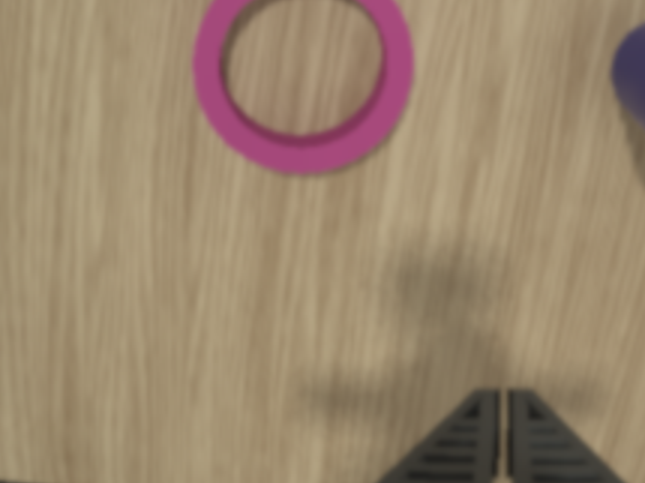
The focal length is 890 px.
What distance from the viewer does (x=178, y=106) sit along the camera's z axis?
16.46 inches

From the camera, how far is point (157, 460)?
49.0cm

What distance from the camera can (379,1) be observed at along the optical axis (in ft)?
1.256

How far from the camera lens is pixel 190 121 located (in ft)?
1.382
